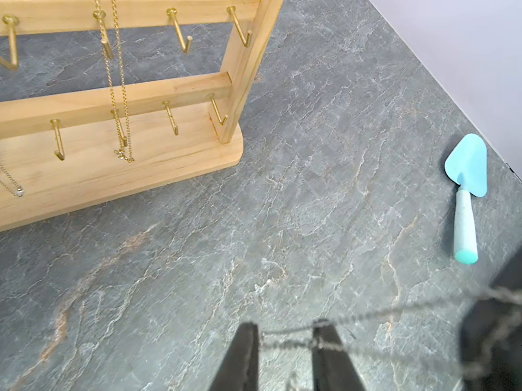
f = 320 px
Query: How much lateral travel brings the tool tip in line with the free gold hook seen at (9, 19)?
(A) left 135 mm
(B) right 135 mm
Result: A
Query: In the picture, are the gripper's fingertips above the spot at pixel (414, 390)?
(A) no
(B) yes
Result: B
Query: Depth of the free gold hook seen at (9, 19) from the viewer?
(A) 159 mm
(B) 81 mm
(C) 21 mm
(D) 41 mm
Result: A
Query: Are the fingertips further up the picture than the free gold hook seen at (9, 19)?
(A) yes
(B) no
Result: B
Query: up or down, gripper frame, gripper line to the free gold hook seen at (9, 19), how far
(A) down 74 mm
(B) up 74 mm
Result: B
